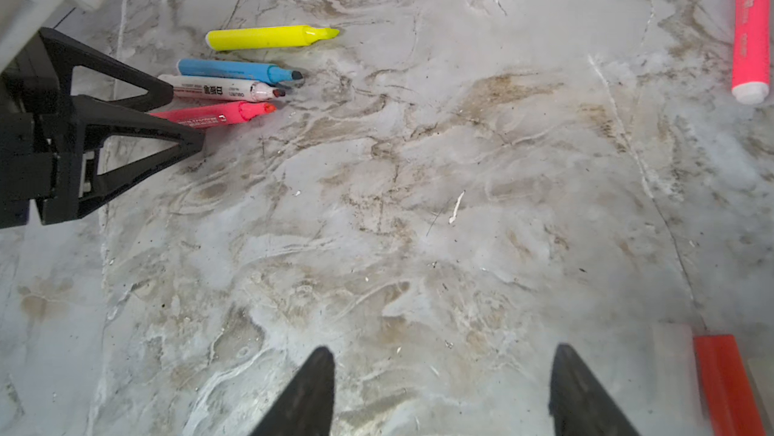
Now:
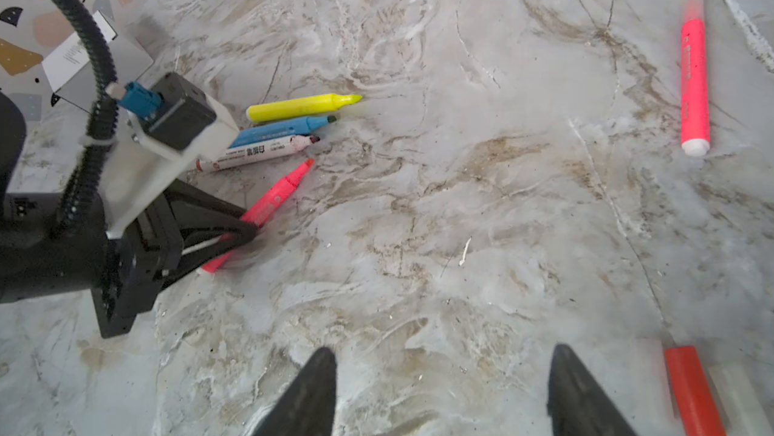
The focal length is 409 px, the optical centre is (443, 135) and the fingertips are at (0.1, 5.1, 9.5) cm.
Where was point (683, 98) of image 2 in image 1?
[736, 32]
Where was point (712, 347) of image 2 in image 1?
[754, 335]
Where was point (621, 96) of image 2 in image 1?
[655, 29]
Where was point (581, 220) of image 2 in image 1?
[598, 176]
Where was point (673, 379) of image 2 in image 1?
[703, 372]
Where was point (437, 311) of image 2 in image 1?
[421, 275]
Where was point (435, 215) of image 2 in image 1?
[422, 163]
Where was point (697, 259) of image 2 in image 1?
[739, 228]
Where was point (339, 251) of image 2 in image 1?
[310, 201]
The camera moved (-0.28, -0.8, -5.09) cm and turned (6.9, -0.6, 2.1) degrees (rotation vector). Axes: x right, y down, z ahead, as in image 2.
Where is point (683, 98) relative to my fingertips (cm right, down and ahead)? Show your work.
Same point in image 1: (736, 32)
Lens distortion: small
Without the rotation = (736, 32) rotated by (-6.9, 0.6, -2.1) degrees = (732, 72)
Shift in x = 732 - 683 = 49 px
Pixels from centre = 732 - 443 = 289 px
Depth = (focal length * move right - pixels from centre * move ahead) / shift = (409 * (-0.28) - 289 * (-5.09)) / 49 = (-114.52 - (-1471.01)) / 49 = 1356.49 / 49 = 27.7 cm
Right of the camera ≈ 16.3 cm
Down from the camera ≈ -2.3 cm
Offset = (right, down, depth) - fingertips = (16.3, -2.3, 27.7) - (0.1, 5.1, 9.5) = (16.2, -7.4, 18.2) cm
Between the fingers? no
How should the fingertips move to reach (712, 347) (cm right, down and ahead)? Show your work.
Same point in image 1: (754, 335)
Lens distortion: small
Without the rotation = (754, 335) rotated by (-6.9, 0.6, -2.1) degrees = (791, 389)
Shift in x = 791 - 712 = 79 px
Pixels from centre = 791 - 443 = 348 px
Depth = (focal length * move right - pixels from centre * move ahead) / shift = (409 * (-0.28) - 348 * (-5.09)) / 79 = (-114.52 - (-1771.32)) / 79 = 1656.8 / 79 = 21.0 cm
Right of the camera ≈ 13.9 cm
Down from the camera ≈ 10.2 cm
Offset = (right, down, depth) - fingertips = (13.9, 10.2, 21.0) - (0.1, 5.1, 9.5) = (13.8, 5.1, 11.5) cm
Between the fingers? no
